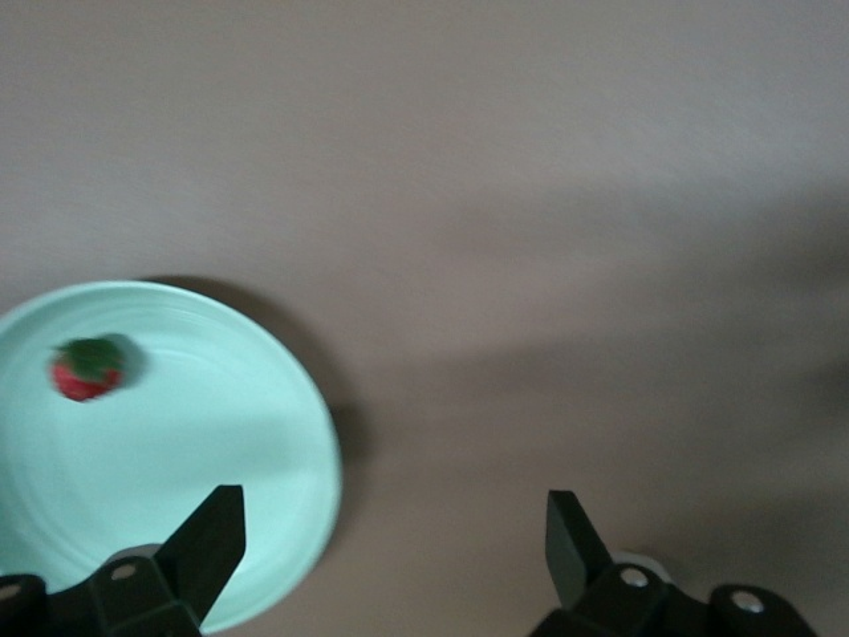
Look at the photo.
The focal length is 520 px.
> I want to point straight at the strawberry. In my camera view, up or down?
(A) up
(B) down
(A) up
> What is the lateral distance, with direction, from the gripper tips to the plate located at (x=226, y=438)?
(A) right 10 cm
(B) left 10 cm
(B) left 10 cm
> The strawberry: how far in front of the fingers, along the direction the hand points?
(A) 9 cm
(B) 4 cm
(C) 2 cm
(A) 9 cm
